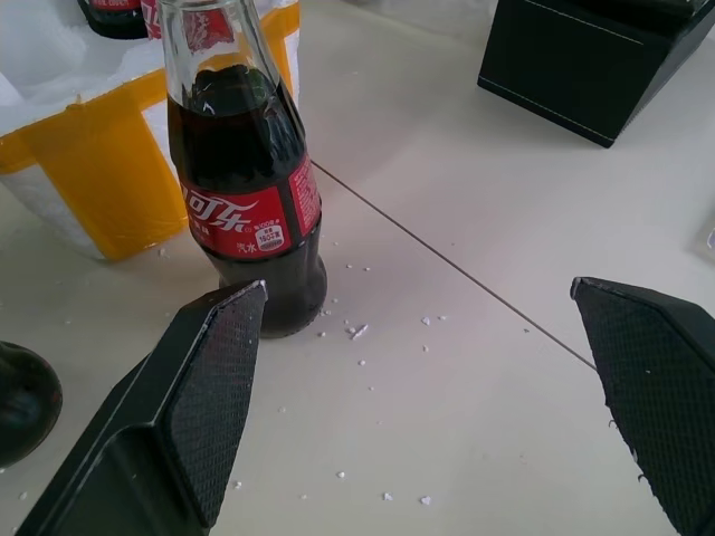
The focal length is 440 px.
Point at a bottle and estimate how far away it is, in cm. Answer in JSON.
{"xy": [237, 142], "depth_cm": 15.2}
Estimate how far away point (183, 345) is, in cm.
6.8
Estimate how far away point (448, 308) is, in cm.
25.2
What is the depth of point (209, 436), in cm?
6.8
